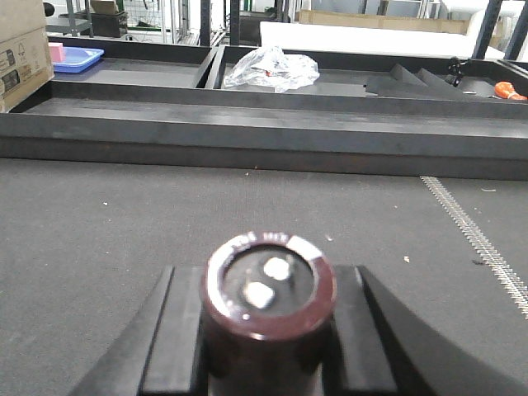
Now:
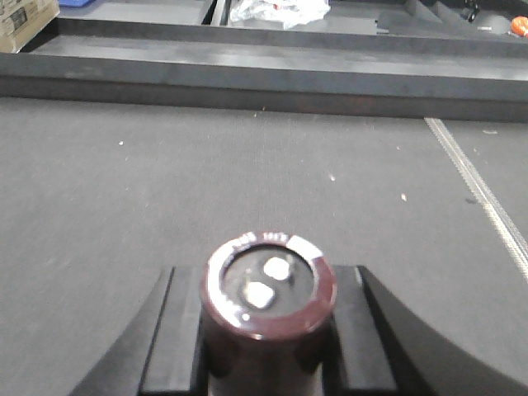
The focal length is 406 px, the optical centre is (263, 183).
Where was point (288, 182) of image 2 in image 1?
hidden
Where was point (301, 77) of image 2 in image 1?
[294, 136]
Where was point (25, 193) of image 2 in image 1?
out of view
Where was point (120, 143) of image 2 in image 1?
[105, 203]
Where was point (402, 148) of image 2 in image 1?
[400, 207]
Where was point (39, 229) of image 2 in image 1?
[6, 299]
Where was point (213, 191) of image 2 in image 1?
[201, 254]
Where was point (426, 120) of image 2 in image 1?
[421, 178]
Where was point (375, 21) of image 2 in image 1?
[364, 85]
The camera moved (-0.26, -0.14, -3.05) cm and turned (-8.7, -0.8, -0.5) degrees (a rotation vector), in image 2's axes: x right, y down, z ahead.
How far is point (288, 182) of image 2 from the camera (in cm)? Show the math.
Same point in image 1: hidden, so can't triangulate
Depth: about 56.0 cm
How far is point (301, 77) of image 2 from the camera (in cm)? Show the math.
Same point in image 1: (294, 136)
Lens distortion: small
Corrected for the turn = (294, 136) rotated by (8.7, 0.8, 0.5) degrees = (301, 72)
Parallax in y = 72 - 77 = -5 px, too small to triangulate
Depth: about 69.5 cm
